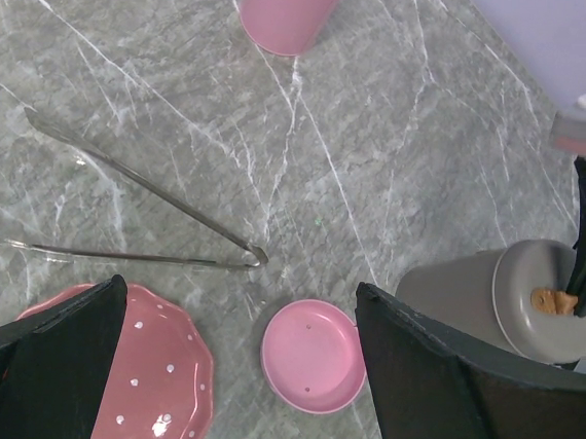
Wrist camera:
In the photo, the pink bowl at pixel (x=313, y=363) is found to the right of the gripper.
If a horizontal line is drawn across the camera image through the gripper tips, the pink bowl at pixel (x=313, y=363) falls below it.
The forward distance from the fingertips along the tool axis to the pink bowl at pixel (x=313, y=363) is 8.8 centimetres.
